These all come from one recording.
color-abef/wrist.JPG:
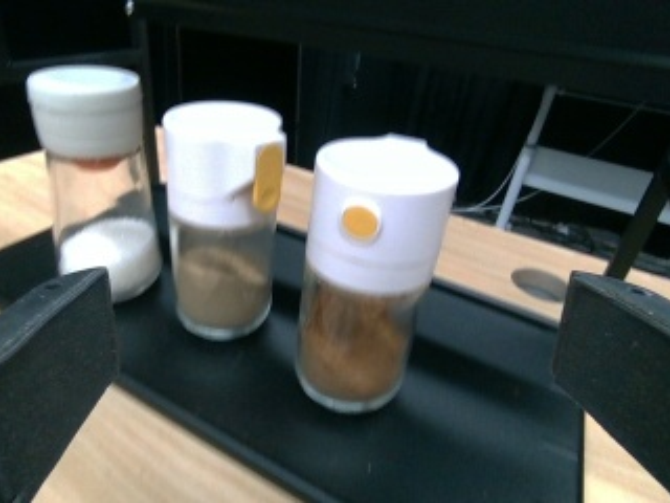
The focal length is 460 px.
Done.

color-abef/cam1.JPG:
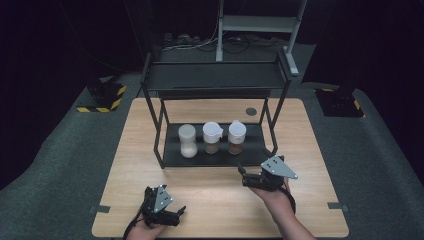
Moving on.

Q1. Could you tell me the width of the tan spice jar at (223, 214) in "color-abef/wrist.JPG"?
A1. 5.4 centimetres.

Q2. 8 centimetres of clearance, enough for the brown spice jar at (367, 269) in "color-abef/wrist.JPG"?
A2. Yes.

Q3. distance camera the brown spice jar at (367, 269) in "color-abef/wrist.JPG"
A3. 18.4 centimetres.

